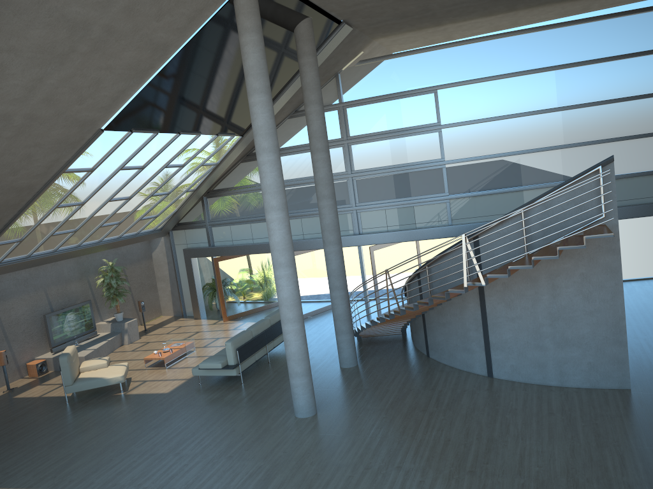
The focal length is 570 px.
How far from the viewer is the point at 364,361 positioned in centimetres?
1180

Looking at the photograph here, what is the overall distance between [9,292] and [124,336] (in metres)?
3.24

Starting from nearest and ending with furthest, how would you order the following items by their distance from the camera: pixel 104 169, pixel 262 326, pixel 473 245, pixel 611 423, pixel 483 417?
pixel 611 423 → pixel 483 417 → pixel 473 245 → pixel 104 169 → pixel 262 326

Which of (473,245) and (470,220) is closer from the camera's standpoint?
(473,245)

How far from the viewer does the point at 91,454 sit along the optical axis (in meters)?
9.10

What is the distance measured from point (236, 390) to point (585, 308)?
650 centimetres

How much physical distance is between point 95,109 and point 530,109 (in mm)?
9772

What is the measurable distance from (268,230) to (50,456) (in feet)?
16.8

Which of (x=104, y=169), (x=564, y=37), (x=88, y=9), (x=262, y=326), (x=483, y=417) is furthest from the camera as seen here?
(x=564, y=37)

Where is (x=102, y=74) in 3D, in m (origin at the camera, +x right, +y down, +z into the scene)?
(-3.35, -2.55, 8.48)

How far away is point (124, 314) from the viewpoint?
57.5ft

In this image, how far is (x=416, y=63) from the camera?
14.1m

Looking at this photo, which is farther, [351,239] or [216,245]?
[216,245]

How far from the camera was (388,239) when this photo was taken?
48.2 ft

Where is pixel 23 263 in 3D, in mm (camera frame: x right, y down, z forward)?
(-6956, 432, 12973)

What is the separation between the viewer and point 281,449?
27.5 feet

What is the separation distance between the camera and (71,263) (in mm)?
15742

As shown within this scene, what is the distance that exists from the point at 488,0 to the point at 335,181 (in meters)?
5.73

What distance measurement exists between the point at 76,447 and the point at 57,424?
1.47m

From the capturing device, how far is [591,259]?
8.71m

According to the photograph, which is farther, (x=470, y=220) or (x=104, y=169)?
(x=470, y=220)

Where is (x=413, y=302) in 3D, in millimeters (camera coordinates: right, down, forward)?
(1831, 1214, 11893)

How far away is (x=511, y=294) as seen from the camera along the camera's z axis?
9.47 m
